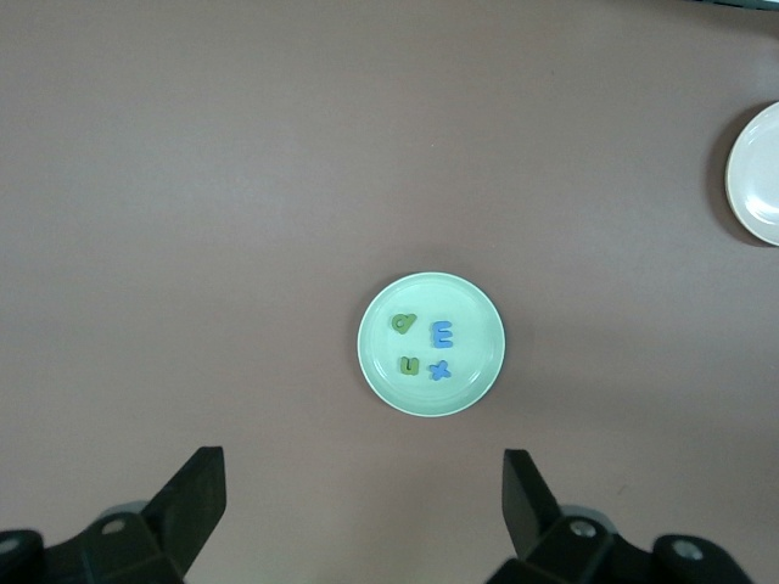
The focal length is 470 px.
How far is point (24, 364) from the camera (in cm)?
66.5
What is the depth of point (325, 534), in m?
0.70
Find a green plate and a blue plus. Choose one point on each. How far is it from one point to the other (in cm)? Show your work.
Green plate: pixel (431, 340), depth ≈ 66.3 cm
Blue plus: pixel (440, 370), depth ≈ 66.2 cm
Gap across the image ≈ 4.4 cm
Depth gap = 66.3 - 66.2 = 0.1 cm
Total distance = √(gap across the image² + depth gap²) = √(4.4² + 0.1²) = 4.4 cm
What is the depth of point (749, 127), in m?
0.62
